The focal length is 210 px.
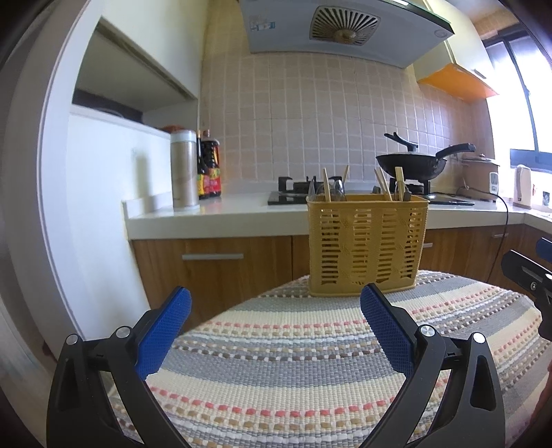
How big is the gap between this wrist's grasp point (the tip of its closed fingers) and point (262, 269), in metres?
0.332

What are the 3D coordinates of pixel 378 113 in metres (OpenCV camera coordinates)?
(0.534, -0.597, 0.894)

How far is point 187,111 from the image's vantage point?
0.862 m

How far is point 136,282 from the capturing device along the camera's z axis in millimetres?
445

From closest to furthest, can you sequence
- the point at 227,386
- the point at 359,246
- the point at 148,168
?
the point at 227,386
the point at 359,246
the point at 148,168

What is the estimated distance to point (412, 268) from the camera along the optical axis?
0.279 m

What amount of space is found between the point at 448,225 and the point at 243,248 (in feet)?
1.718

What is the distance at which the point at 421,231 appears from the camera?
0.860 feet

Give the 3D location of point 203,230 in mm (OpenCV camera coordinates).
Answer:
(-150, 4, 423)

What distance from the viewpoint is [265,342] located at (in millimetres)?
223

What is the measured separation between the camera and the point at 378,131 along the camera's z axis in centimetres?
91.7

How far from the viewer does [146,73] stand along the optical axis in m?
0.492

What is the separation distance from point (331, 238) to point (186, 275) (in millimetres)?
353

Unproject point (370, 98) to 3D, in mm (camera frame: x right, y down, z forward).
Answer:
(490, -680, 874)

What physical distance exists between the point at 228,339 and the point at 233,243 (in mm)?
237

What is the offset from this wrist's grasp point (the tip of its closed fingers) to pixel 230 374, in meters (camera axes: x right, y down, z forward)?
(-0.046, 0.115, 0.046)

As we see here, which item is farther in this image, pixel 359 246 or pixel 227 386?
pixel 359 246

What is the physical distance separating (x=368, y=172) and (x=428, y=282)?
80.1cm

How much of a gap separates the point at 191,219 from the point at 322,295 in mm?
297

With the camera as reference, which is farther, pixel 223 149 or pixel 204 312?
pixel 223 149

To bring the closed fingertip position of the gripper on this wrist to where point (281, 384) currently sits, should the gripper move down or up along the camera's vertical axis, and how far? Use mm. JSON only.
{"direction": "down", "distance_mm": 115}

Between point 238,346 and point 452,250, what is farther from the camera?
point 452,250

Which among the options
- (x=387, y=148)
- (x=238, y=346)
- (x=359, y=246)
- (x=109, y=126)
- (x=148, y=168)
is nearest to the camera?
(x=238, y=346)

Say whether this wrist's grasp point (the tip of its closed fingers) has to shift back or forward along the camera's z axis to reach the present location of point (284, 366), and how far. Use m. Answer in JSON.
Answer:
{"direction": "forward", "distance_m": 0.056}

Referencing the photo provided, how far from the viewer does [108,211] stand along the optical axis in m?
0.356

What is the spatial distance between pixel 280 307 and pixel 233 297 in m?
0.224

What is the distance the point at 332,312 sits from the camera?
0.881 feet
